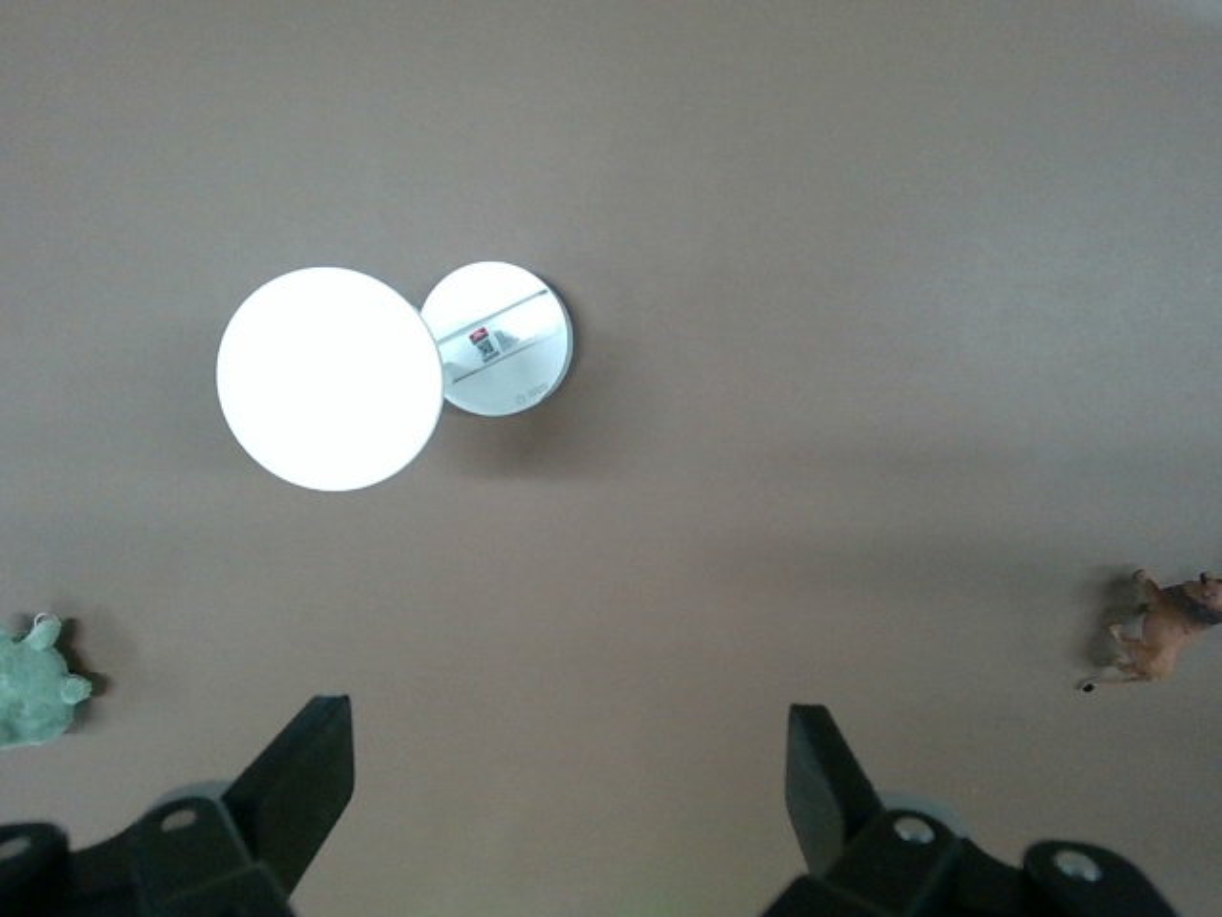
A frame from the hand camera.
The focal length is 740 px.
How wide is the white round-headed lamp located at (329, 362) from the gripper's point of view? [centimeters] Approx. 11.6 centimeters.
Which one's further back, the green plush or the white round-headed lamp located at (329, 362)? The green plush.
